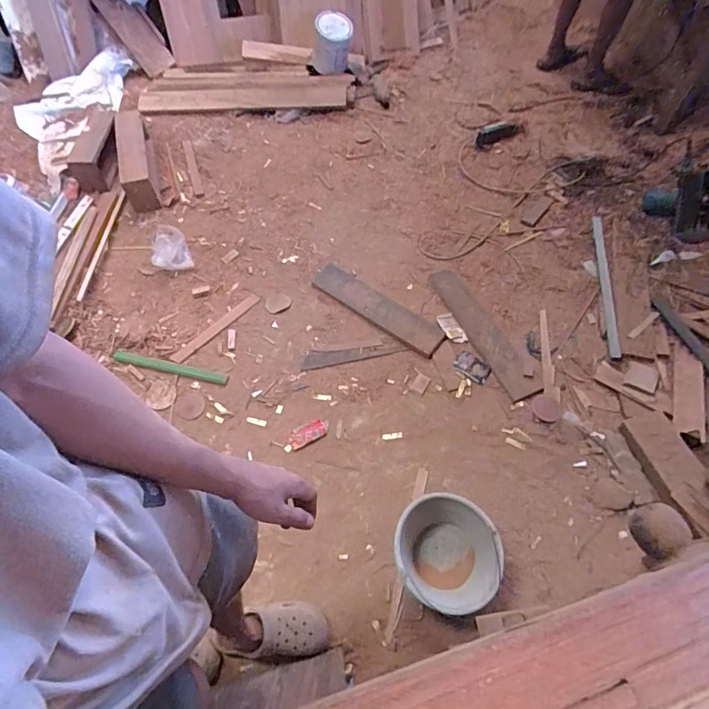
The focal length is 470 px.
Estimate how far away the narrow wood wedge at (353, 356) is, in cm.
155.7
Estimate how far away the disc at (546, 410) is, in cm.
144.0
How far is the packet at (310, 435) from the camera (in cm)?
143.3
